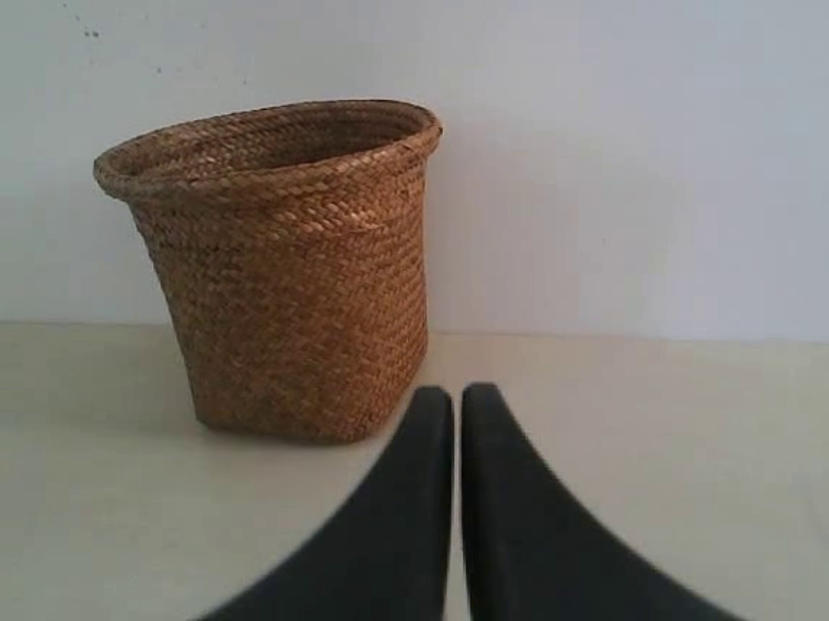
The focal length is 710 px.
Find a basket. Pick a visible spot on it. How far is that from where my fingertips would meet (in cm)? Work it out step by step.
Where the fingertips would meet: pixel (457, 429), depth ≈ 12.0 cm
Basket: pixel (291, 272), depth ≈ 47.5 cm
Ahead = object depth − fingertip depth = 47.5 − 12.0 = 35.5 cm
Right of the fingertips ≈ -11.2 cm
Down from the fingertips ≈ -1.0 cm
Distance = √(ahead² + right² + down²) = √(35.5² + (-11.2)² + (-1.0)²) = 37.2 cm
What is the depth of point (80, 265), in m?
0.748
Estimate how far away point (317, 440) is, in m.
0.562
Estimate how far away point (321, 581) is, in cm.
6.5
